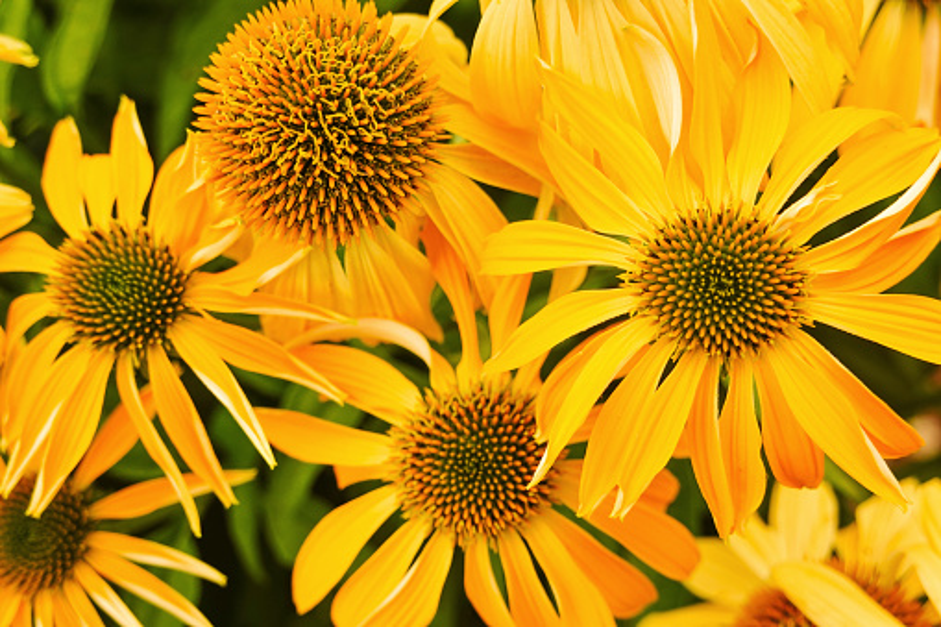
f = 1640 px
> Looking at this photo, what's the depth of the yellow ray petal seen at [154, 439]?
Approx. 30.0 centimetres.
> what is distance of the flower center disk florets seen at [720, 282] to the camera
Approx. 29.5 centimetres.
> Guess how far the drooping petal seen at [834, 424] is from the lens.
Approx. 27.9 centimetres.
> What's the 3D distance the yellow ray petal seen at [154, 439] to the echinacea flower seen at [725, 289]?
Approx. 10.8 centimetres.
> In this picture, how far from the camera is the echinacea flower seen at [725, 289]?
Approx. 29.5 centimetres.
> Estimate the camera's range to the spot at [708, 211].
Approx. 29.6 centimetres.
